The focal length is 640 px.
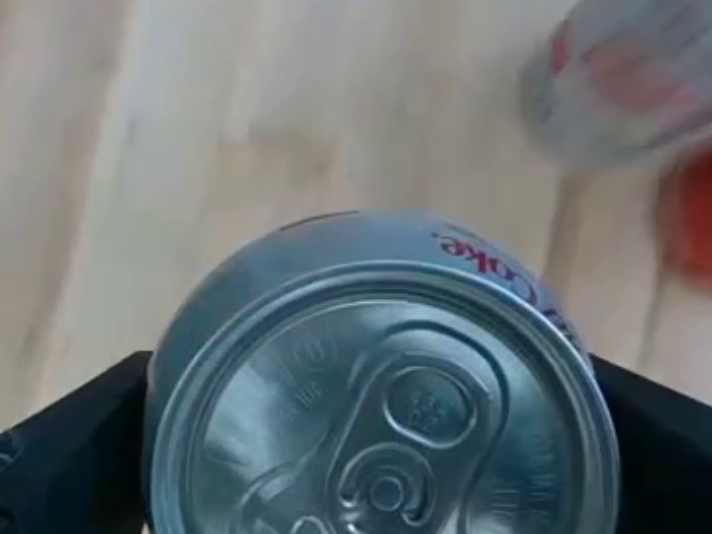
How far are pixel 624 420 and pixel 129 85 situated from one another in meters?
0.220

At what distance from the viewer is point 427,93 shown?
25.3 cm

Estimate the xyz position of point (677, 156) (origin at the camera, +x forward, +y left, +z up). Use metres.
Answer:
(0.259, -0.124, 0.043)

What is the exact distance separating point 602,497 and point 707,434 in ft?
0.051

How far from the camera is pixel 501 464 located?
0.084 meters

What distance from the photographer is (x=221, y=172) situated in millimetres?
244

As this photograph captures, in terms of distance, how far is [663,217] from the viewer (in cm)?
24.9

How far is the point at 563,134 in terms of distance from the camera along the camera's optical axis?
23.5 centimetres

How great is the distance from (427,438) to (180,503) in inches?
1.27

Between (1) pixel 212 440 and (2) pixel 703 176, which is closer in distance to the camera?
(1) pixel 212 440

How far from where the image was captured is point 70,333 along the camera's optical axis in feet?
0.770

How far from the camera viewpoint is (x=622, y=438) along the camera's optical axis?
0.280 ft

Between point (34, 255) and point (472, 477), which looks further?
point (34, 255)

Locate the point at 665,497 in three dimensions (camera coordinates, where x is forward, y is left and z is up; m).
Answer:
(0.078, -0.037, -0.027)

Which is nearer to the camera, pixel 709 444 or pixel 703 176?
pixel 709 444

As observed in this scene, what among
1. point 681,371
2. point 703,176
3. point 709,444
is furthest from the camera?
point 681,371

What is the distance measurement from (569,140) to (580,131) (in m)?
0.011

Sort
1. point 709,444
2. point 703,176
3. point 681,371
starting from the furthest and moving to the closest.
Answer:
point 681,371 → point 703,176 → point 709,444

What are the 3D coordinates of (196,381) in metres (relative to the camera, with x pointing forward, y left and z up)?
(0.078, 0.020, -0.014)

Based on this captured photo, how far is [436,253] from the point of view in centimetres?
8.4

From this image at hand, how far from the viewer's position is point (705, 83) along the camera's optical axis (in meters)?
0.166

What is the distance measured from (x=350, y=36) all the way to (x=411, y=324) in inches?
7.75

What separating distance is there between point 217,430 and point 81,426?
0.054ft
